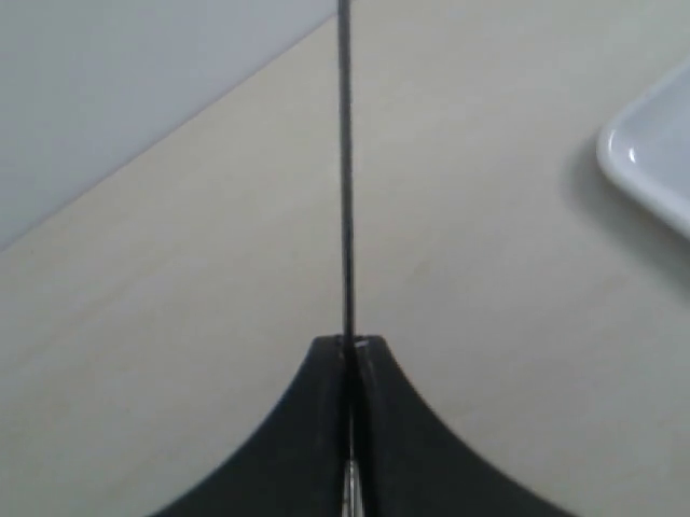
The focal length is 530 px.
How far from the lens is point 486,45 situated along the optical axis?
0.336 metres

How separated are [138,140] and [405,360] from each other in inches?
10.14

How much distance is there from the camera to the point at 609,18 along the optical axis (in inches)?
12.45

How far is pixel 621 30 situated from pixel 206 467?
0.327 metres

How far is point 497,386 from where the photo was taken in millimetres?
235

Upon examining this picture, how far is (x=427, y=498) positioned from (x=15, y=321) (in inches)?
14.00

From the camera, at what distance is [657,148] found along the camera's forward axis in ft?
0.873

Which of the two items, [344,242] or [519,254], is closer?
[519,254]

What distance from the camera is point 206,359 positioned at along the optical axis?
286 millimetres

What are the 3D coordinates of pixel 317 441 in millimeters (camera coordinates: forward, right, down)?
(76, -4, 29)

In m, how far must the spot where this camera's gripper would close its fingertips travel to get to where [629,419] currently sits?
0.154

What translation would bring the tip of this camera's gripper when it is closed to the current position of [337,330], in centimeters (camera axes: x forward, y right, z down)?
(15.2, -0.4, 1.7)

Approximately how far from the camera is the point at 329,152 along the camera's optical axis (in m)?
0.333

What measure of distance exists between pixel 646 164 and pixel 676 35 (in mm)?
90

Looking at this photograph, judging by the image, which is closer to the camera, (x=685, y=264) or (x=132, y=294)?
(x=685, y=264)

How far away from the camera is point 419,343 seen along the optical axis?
0.838ft

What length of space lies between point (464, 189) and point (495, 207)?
0.81 inches

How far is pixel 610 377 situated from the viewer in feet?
0.735

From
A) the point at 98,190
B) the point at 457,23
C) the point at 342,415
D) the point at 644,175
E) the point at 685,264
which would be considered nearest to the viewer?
the point at 342,415

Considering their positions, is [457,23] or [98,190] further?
[98,190]

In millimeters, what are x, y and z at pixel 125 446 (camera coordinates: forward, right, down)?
(275, -111, 109)

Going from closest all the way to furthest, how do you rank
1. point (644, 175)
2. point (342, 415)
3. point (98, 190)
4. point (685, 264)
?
point (342, 415) < point (685, 264) < point (644, 175) < point (98, 190)

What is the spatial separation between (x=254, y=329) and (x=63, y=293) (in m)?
0.142

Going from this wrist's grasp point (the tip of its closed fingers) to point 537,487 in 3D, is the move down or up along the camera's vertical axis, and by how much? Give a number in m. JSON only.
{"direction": "down", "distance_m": 0.069}

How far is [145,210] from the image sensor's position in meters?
0.356

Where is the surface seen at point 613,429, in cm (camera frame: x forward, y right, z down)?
(21.5, 10.8, 7.8)

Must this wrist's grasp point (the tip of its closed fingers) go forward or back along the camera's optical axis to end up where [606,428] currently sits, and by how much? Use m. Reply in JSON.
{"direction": "forward", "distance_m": 0.096}
